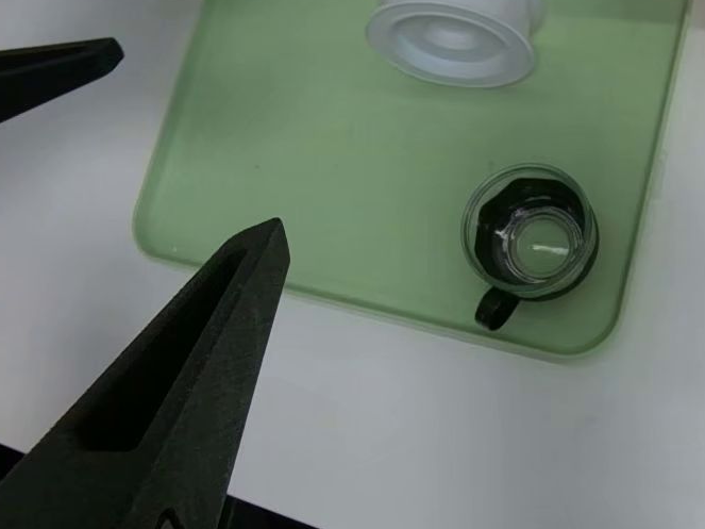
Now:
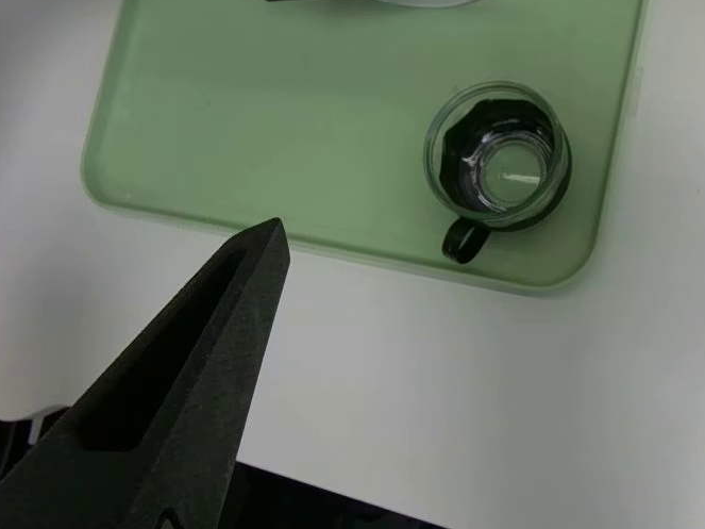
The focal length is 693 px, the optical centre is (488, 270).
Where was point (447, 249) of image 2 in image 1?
[479, 316]
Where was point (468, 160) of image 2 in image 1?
[501, 233]
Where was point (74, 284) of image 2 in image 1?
[120, 331]
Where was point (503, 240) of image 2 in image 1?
[532, 309]
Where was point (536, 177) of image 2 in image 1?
[564, 249]
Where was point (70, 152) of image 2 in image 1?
[123, 206]
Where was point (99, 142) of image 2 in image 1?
[151, 197]
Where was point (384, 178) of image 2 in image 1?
[420, 244]
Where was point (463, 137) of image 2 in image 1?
[497, 212]
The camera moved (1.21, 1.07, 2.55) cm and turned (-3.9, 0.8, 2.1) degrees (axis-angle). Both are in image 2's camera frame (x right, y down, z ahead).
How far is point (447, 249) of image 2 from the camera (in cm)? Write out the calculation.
In image 1: (479, 316)
Lens distortion: small
Corrected for the turn = (479, 316) rotated by (3.9, -0.8, -2.1) degrees = (470, 269)
Parallax in x = 470 − 447 = 23 px
Pixels from centre = 470 − 488 = -18 px
Depth = (focal length × move right − pixels from centre × move ahead) ÷ parallax = (693 × 1.21 − (-18) × 2.55) ÷ 23 = (838.53 − (-45.9)) ÷ 23 = 884.43 ÷ 23 = 38.5 cm
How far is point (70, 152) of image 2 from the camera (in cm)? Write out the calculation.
In image 1: (123, 206)
Lens distortion: small
Corrected for the turn = (123, 206) rotated by (3.9, -0.8, -2.1) degrees = (105, 171)
Parallax in x = 105 − 70 = 35 px
Pixels from centre = 105 − 488 = -383 px
Depth = (focal length × move right − pixels from centre × move ahead) ÷ parallax = (693 × 1.21 − (-383) × 2.55) ÷ 35 = (838.53 − (-976.65)) ÷ 35 = 1815.18 ÷ 35 = 51.9 cm
